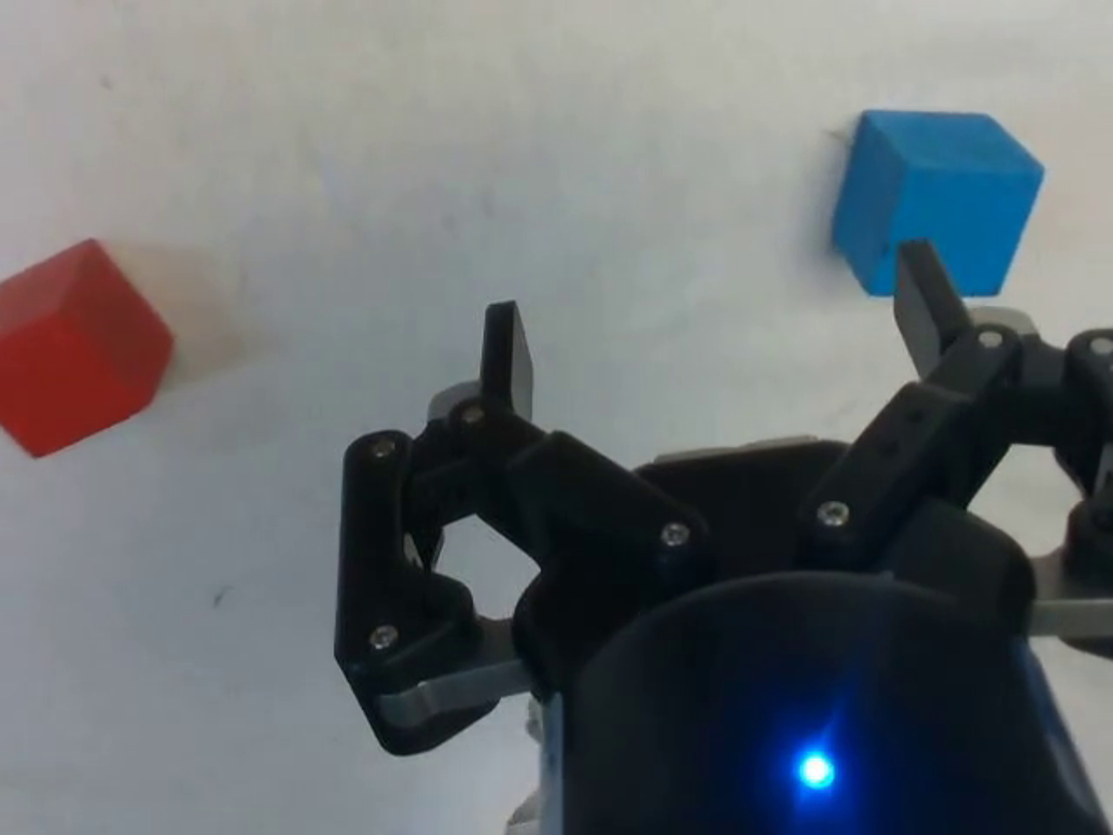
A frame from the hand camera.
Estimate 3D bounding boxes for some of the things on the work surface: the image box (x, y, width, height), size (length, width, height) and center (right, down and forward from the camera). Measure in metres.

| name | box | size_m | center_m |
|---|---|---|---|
| blue cube | [833, 110, 210, 186] | [0.049, 0.049, 0.049] | [0.132, -0.079, 0.382] |

